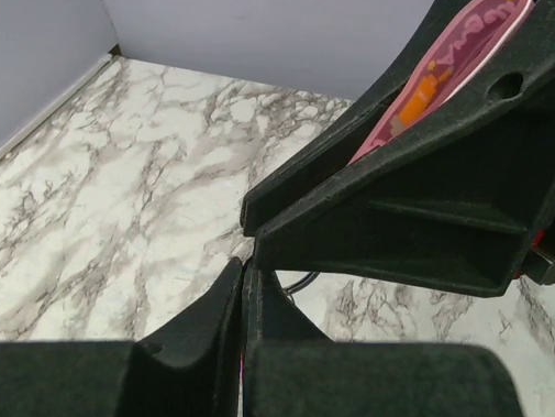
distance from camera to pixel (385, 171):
12.1 centimetres
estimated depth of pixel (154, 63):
80.0 centimetres
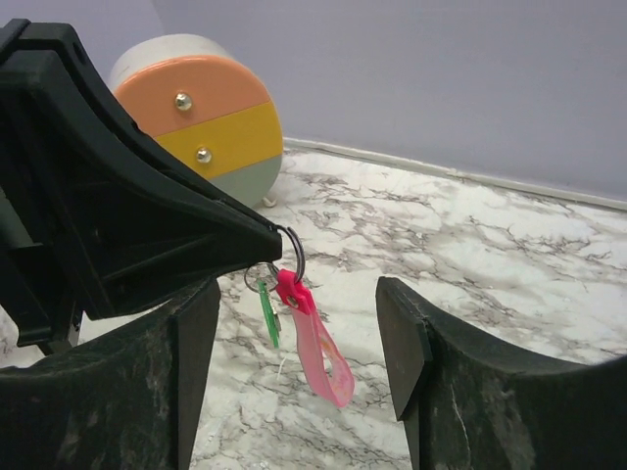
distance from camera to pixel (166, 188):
14.2 centimetres
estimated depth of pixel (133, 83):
44.2 centimetres
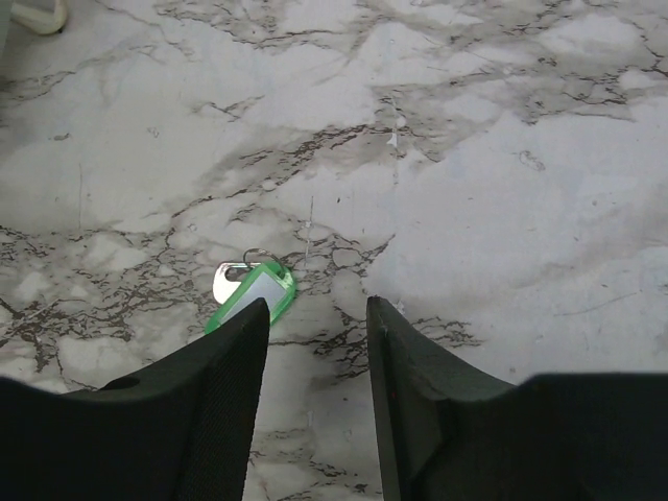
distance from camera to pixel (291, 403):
17.3 centimetres
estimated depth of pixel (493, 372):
17.0 centimetres
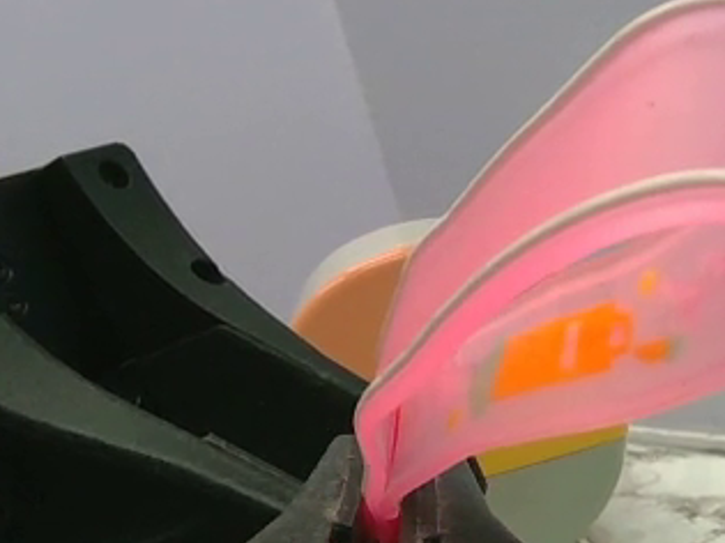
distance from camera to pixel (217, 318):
19.5 centimetres
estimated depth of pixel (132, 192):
21.7 centimetres
